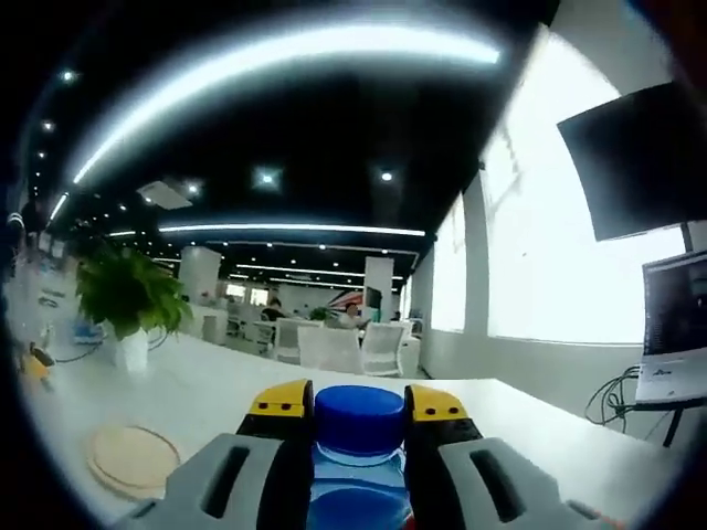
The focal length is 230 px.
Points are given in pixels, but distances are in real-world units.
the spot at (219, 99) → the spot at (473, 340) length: 353 centimeters
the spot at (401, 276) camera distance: 571 centimeters
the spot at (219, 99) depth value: 154 centimeters
